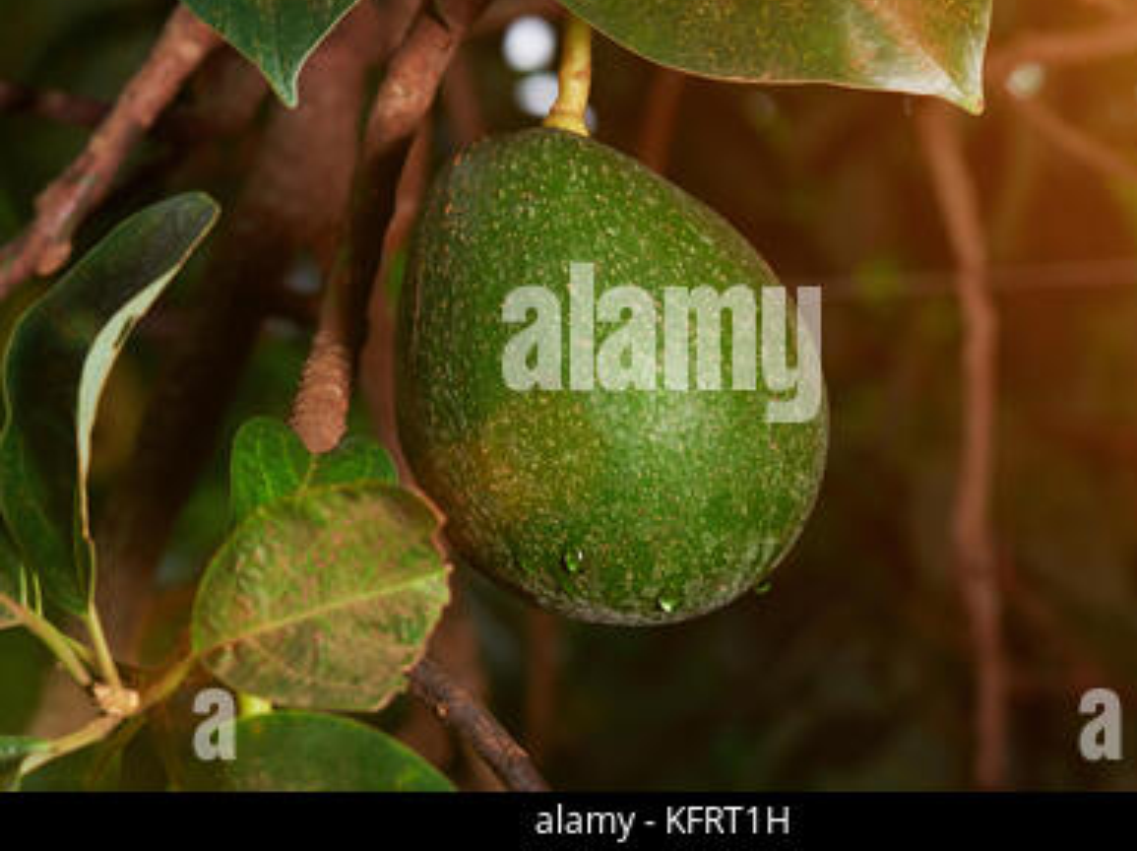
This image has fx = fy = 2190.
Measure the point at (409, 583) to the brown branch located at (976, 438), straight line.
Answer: 35.6 cm
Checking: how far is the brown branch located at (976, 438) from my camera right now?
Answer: 69.9 cm
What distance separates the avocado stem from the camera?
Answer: 48.4 cm
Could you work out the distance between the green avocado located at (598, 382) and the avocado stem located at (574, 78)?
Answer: 8.9 cm
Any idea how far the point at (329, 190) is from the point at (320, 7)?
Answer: 18.4 cm
